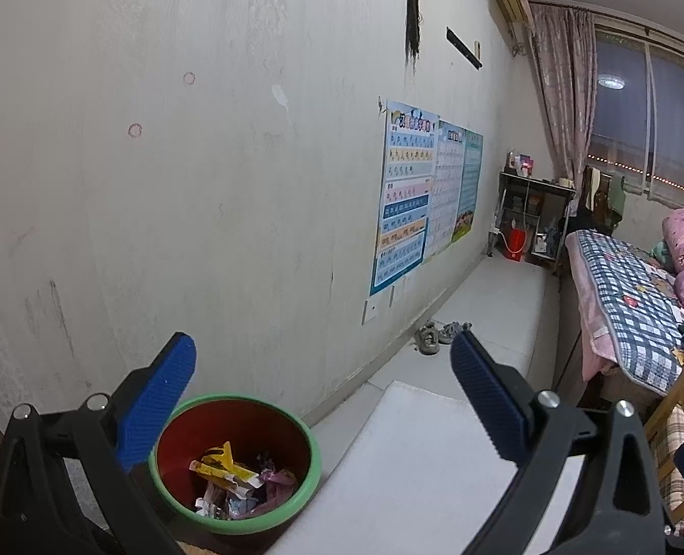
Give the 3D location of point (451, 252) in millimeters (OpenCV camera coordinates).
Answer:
(590, -128, 1623)

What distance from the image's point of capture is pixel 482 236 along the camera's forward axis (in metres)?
2.253

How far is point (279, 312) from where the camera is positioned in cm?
67.9

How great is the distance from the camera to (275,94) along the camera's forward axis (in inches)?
18.60

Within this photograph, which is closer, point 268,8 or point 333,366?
point 268,8

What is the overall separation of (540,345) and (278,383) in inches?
53.70

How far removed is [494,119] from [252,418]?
85.72 inches

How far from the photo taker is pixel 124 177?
1.084 ft

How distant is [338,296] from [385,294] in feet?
0.948

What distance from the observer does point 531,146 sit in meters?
2.338

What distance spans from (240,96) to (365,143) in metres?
0.375

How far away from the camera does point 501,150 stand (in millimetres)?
2160

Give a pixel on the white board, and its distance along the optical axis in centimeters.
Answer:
[407, 476], 39.0 centimeters

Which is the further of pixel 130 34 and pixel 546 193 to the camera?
pixel 546 193

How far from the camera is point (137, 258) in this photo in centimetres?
38.7

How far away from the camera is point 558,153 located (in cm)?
215.4

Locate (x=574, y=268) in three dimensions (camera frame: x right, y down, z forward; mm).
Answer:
(1301, -15, 1407)
